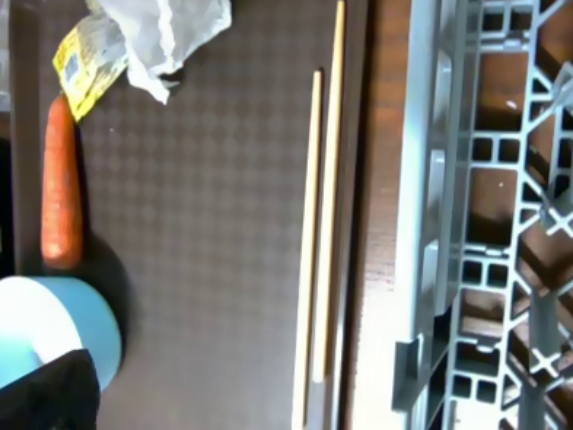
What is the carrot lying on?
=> The carrot is lying on the dark, textured tray.
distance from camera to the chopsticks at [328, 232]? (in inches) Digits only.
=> 11.8
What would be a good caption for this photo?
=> Assorted items on a tray beside a crate
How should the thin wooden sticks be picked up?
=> Grip one stick at a time near its middle, closing the fingers across its narrow width.
